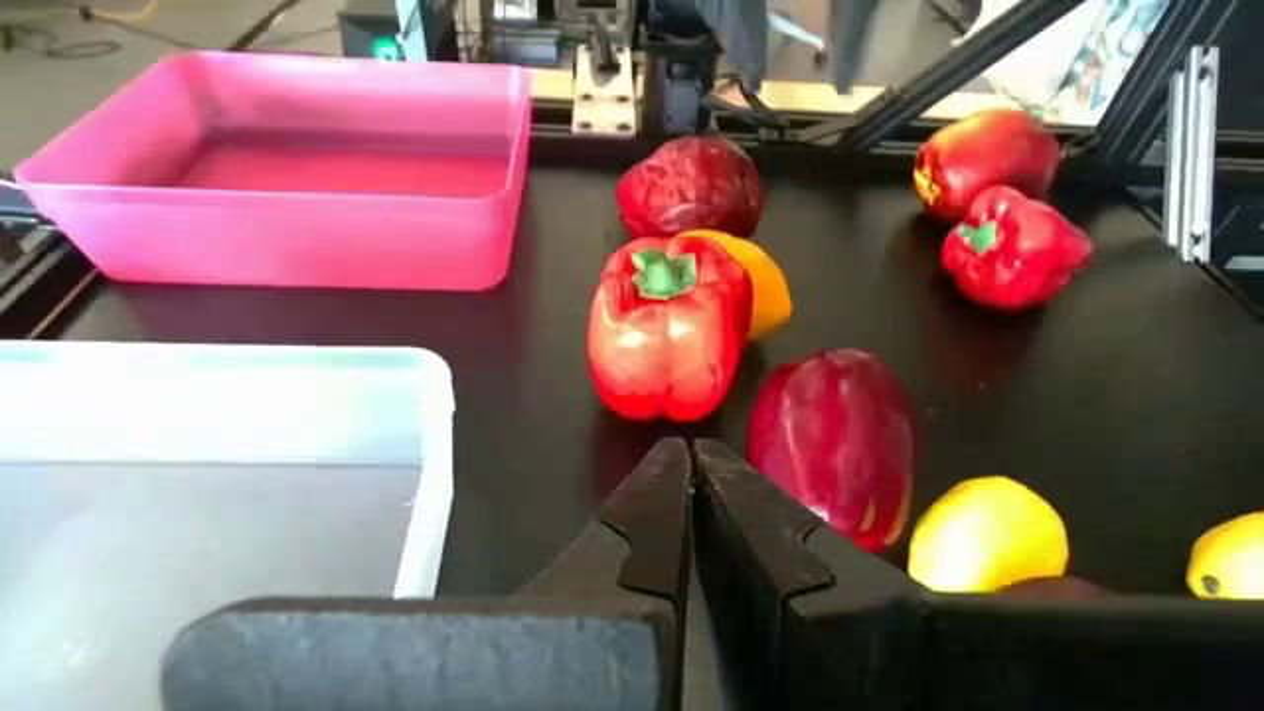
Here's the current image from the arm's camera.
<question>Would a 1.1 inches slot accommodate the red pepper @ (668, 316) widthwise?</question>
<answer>No</answer>
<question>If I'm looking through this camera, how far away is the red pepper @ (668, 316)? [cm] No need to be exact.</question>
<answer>Approximately 27 centimetres</answer>
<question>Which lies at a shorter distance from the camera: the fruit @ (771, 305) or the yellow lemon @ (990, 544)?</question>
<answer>The yellow lemon</answer>
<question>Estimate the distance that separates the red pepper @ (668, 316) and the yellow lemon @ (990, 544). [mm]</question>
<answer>Approximately 148 millimetres</answer>
